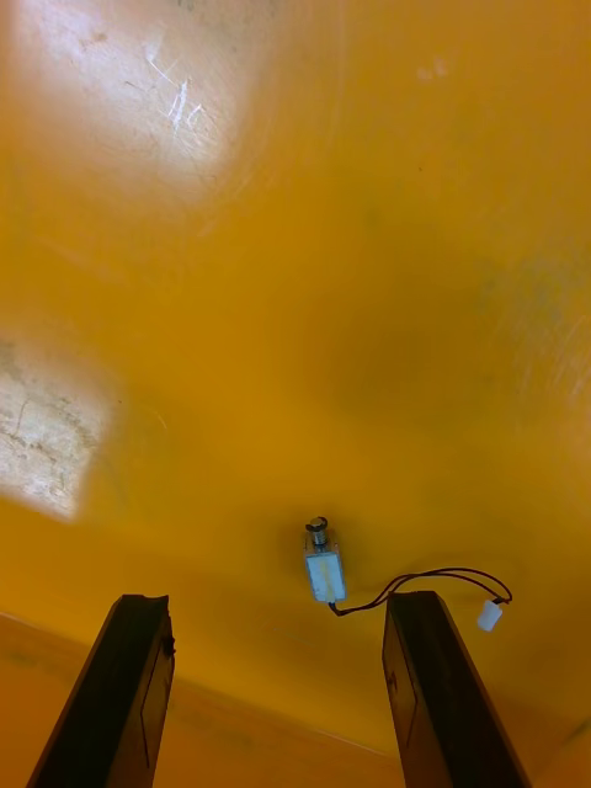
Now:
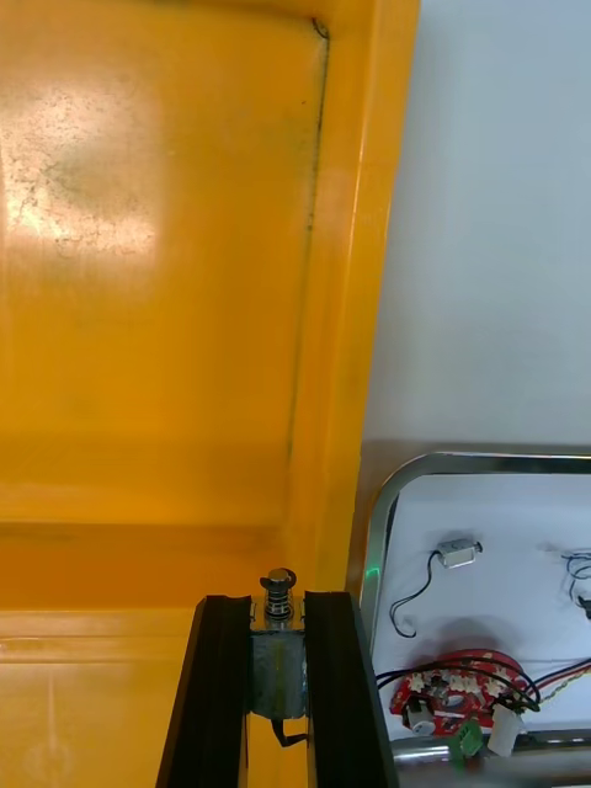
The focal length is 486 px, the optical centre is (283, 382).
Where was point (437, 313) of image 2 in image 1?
out of view
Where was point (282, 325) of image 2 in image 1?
out of view
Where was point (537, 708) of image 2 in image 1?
out of view
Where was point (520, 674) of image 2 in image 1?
out of view
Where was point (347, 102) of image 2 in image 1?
out of view
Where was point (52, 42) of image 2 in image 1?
out of view
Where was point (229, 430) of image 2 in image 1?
[524, 684]
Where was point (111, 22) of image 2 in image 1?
out of view
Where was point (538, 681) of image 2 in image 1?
out of view
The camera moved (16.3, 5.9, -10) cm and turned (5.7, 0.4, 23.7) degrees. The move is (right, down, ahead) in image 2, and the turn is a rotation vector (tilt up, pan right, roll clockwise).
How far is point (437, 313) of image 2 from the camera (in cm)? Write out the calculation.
Match in image 1: out of view, so can't triangulate
Depth ≈ 27.2 cm
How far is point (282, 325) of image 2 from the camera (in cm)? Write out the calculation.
Match in image 1: out of view, so can't triangulate
Depth ≈ 26.2 cm
